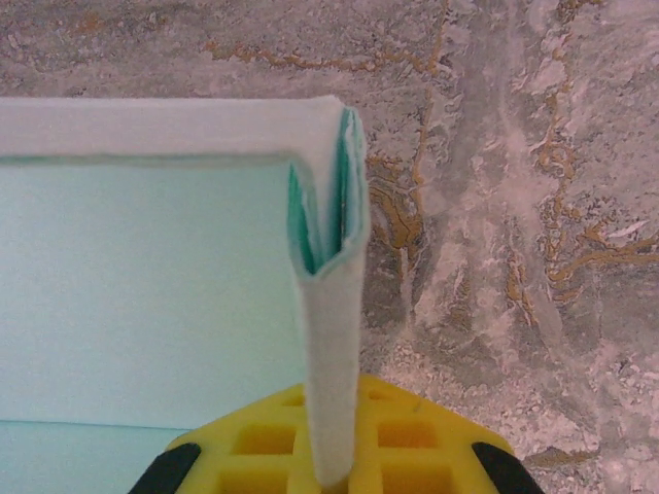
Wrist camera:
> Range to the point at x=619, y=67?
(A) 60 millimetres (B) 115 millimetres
B
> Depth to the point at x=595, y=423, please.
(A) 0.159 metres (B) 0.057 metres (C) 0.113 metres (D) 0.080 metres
C
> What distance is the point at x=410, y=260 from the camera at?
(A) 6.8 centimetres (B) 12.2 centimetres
B
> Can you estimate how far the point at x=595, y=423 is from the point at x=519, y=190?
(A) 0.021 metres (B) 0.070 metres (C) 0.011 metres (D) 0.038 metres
B
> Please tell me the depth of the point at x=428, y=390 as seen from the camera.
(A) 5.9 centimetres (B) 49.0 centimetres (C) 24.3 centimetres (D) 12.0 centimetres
D
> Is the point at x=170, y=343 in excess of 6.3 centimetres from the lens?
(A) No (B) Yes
B
